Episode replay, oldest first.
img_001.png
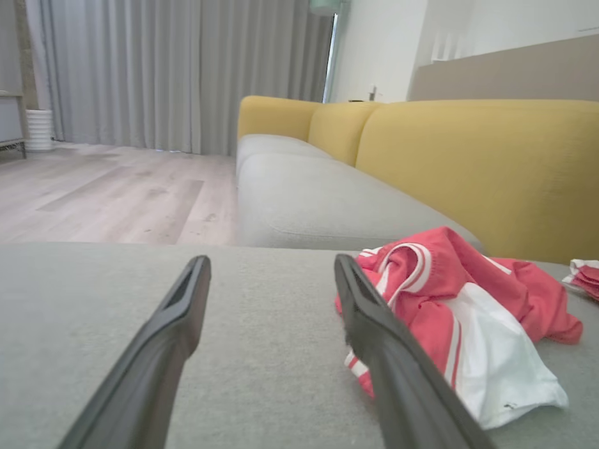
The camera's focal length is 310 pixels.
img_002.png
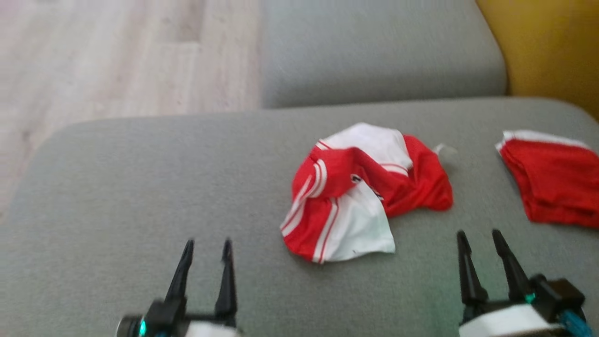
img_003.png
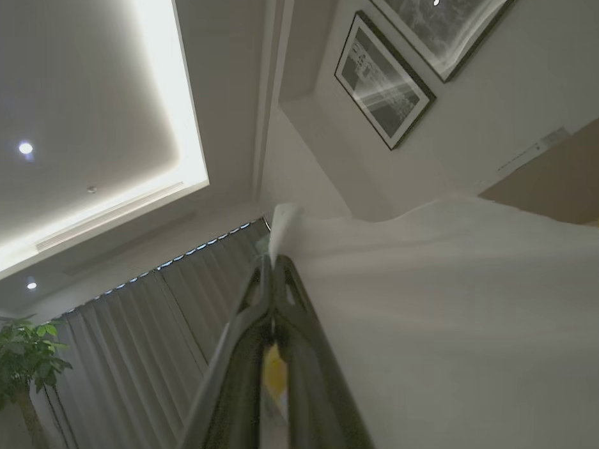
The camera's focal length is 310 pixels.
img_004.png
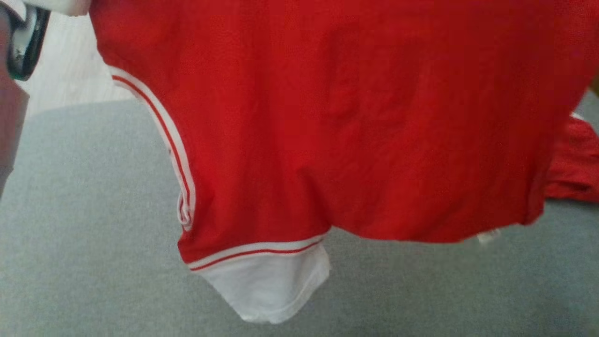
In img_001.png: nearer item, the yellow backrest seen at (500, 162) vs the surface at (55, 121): The yellow backrest seen at (500, 162).
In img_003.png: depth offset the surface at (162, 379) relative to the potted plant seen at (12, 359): 0.92 m.
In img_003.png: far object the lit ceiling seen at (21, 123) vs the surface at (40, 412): The surface at (40, 412).
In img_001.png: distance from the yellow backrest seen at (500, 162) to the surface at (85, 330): 0.92 m.
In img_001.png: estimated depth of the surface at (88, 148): 2.96 m.
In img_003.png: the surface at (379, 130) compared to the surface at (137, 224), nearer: The surface at (379, 130).
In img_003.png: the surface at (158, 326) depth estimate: 3.26 m.
